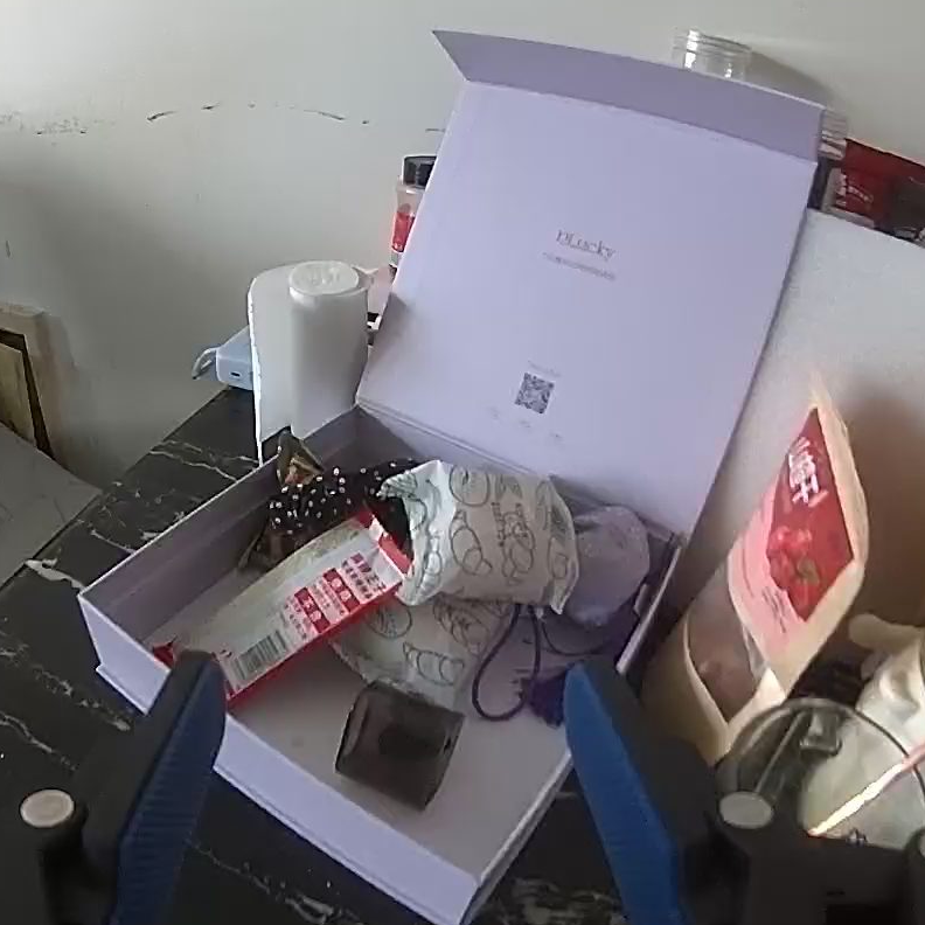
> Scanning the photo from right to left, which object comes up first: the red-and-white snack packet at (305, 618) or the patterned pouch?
the patterned pouch
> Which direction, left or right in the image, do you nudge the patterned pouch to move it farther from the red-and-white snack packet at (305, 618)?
right
